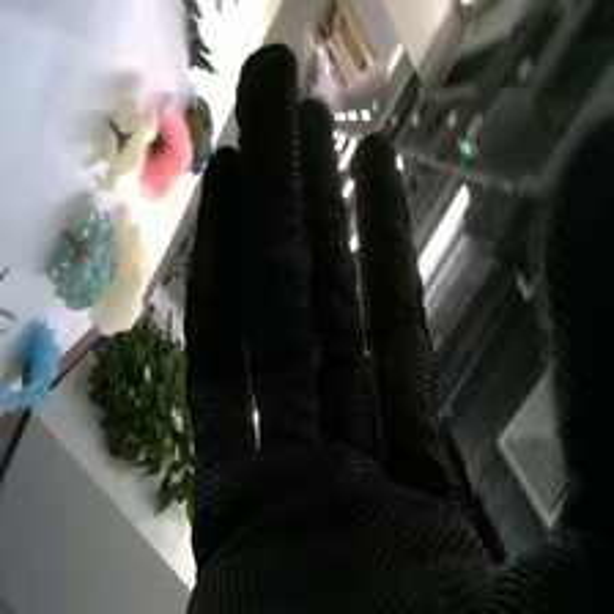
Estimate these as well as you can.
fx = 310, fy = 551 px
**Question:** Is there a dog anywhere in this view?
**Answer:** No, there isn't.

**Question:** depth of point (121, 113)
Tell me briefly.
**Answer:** Point (121, 113) sits 22.1 cm from the camera.

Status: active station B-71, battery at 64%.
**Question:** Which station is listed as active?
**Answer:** The active station is B-71.

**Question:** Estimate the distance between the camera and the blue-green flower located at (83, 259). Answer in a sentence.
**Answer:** The camera is separated from the blue-green flower located at (83, 259) by 23.4 cm.

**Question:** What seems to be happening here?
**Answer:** A black-gloved hand is being held up to the camera.

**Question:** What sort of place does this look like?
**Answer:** An indoor room with electronic equipment.

